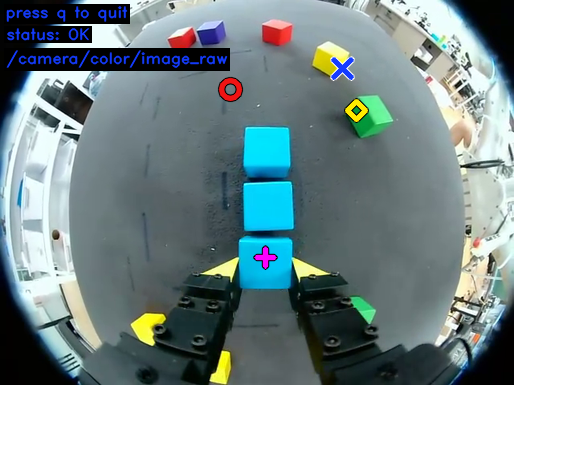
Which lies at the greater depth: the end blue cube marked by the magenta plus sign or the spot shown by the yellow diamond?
The spot shown by the yellow diamond
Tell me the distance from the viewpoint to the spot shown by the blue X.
Roughly 153 mm
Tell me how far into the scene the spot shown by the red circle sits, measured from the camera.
Roughly 147 mm
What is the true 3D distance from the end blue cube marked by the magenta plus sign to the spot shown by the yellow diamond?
Roughly 145 mm
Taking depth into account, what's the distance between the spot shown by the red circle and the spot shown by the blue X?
Roughly 145 mm
